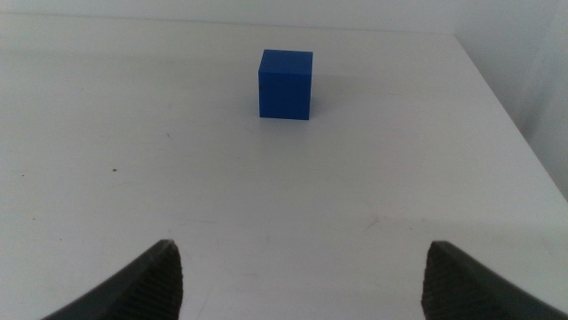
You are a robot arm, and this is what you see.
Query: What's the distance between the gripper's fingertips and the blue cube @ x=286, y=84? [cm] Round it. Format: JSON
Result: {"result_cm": 29}
